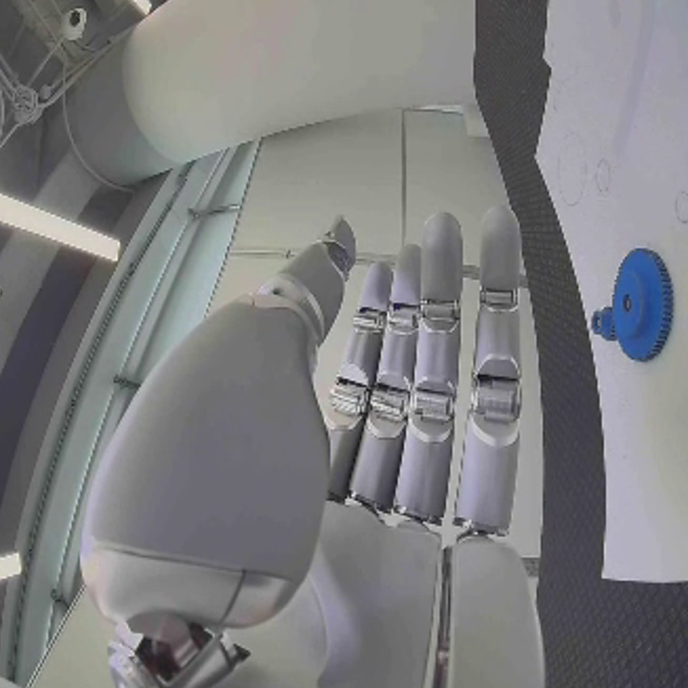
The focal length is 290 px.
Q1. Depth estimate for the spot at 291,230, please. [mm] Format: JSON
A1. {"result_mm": 1422}

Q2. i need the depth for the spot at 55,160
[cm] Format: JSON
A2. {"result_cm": 96.6}

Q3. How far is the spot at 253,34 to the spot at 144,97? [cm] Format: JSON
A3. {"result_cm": 69.8}

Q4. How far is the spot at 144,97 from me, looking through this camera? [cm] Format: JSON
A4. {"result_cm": 107.2}

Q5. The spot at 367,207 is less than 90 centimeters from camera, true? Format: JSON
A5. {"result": false}

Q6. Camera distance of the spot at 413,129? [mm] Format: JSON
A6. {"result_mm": 1761}

